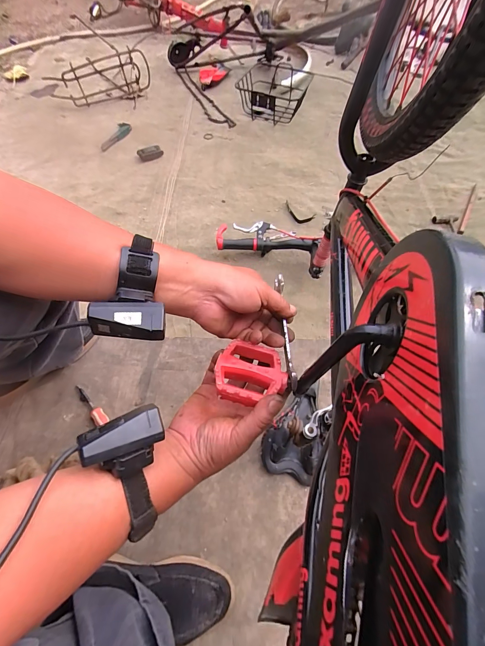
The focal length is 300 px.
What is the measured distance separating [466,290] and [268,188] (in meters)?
0.98

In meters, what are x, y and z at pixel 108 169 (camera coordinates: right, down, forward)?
(-0.482, -0.557, 1.069)

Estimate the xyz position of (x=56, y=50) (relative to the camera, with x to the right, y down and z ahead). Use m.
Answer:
(-0.913, -1.343, 1.437)

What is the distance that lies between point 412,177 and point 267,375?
103.2 cm

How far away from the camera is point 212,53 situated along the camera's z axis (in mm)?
1406

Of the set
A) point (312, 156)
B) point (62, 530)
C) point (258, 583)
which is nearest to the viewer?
point (62, 530)

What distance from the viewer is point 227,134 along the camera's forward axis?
1.14 metres

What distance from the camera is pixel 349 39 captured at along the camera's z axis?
1252 mm

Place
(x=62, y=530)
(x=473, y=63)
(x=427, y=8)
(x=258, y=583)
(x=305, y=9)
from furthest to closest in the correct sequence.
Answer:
(x=305, y=9)
(x=258, y=583)
(x=427, y=8)
(x=473, y=63)
(x=62, y=530)

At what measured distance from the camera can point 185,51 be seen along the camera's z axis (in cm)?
134.6

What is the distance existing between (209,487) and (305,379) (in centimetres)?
40.5

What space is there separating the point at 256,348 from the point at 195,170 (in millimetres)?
897

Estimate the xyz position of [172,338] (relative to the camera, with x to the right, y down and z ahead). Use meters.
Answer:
(-0.174, 0.038, 0.750)

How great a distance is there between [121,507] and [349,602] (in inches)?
7.29

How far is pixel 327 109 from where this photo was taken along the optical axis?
119.0 cm

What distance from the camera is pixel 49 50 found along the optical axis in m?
1.45

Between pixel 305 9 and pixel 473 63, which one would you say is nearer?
pixel 473 63

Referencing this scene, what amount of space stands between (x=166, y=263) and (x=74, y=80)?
138.9 cm

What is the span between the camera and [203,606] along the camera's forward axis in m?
0.49

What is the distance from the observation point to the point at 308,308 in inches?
31.48

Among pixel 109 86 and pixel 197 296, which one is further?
pixel 109 86

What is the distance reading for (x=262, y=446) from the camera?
611 millimetres

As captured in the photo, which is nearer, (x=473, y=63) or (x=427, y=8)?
(x=473, y=63)
